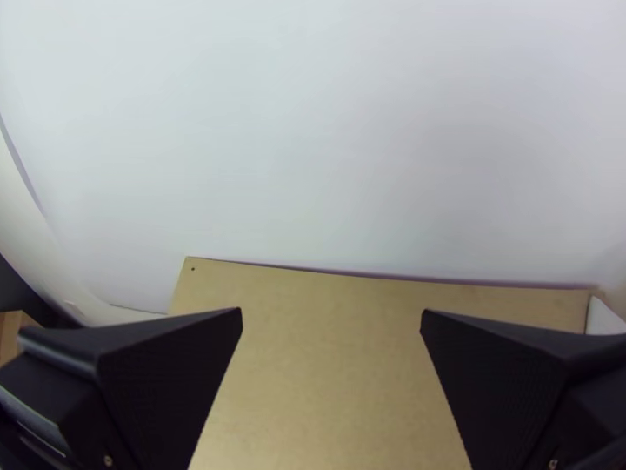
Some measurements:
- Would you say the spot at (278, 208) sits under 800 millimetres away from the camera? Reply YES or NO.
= YES
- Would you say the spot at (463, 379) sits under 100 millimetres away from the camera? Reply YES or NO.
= YES
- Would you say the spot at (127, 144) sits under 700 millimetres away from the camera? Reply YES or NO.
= YES
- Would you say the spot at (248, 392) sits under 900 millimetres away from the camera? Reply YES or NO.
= YES
